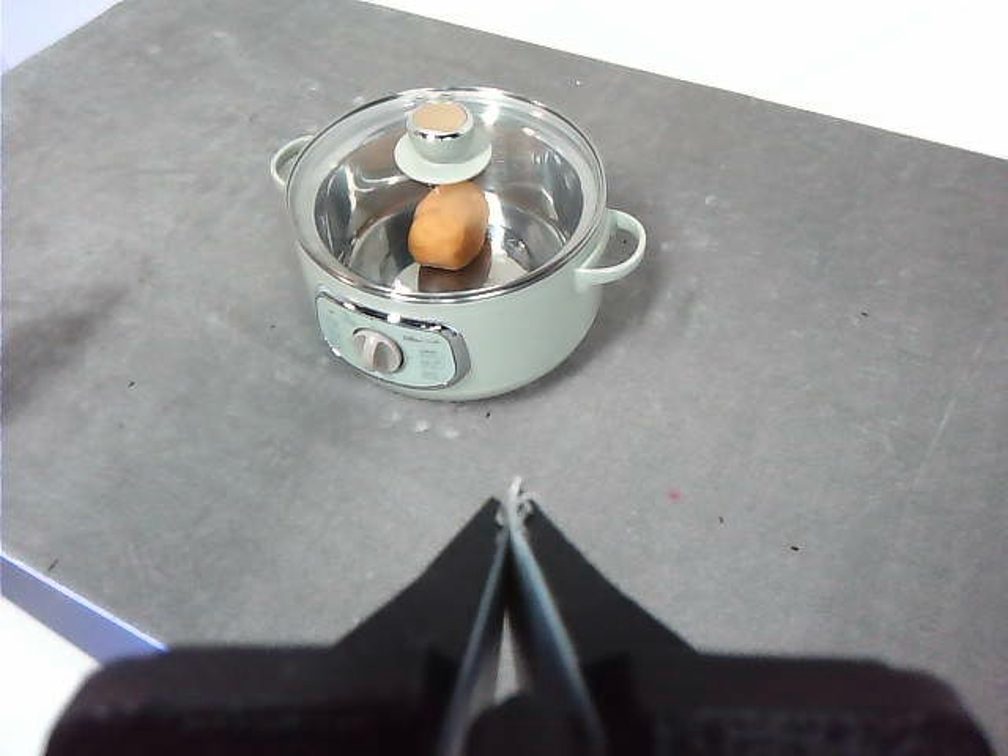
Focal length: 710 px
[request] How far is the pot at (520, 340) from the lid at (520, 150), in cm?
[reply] 17.3cm.
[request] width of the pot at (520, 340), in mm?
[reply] 229mm.
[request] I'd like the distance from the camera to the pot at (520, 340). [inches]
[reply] 20.2in.
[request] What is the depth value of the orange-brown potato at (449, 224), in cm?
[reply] 56.1cm.
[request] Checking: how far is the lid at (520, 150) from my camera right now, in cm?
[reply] 58.1cm.
